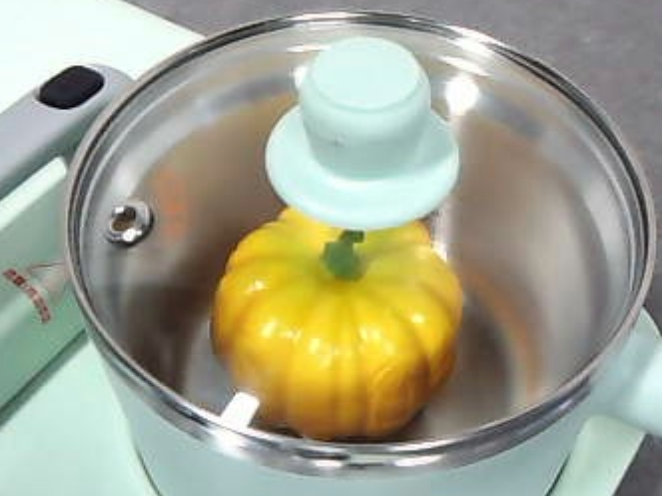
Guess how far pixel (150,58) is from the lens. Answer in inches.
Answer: It's 15 inches away.
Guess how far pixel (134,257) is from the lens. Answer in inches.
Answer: It's 10 inches away.
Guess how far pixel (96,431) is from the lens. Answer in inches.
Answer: It's 12 inches away.
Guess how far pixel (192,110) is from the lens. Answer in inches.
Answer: It's 11 inches away.
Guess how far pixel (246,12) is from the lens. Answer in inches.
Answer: It's 21 inches away.
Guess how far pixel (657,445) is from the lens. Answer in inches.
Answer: It's 14 inches away.
